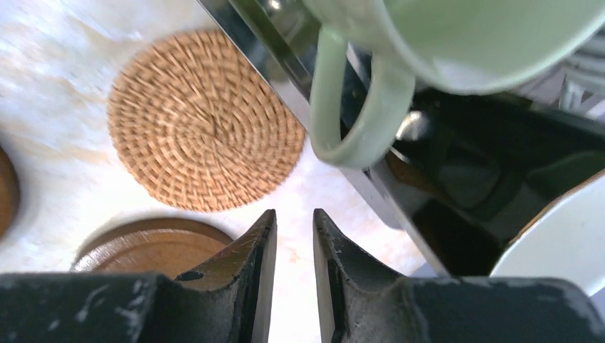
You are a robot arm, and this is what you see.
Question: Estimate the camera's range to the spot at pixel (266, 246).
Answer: 4.3 in.

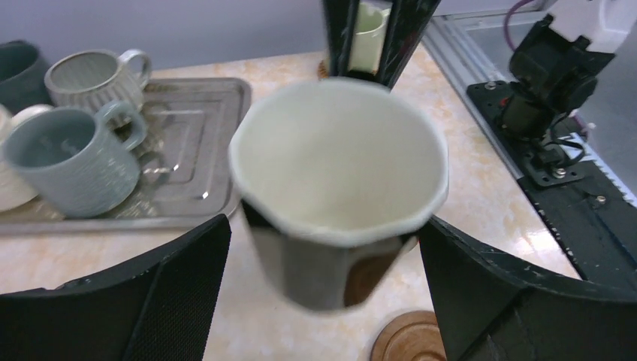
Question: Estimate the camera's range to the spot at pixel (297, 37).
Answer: 24.4 in.

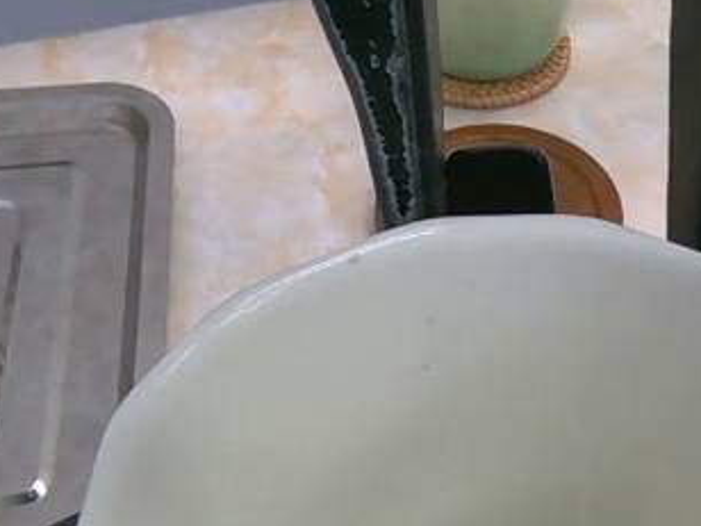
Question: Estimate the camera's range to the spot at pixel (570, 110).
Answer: 19.3 in.

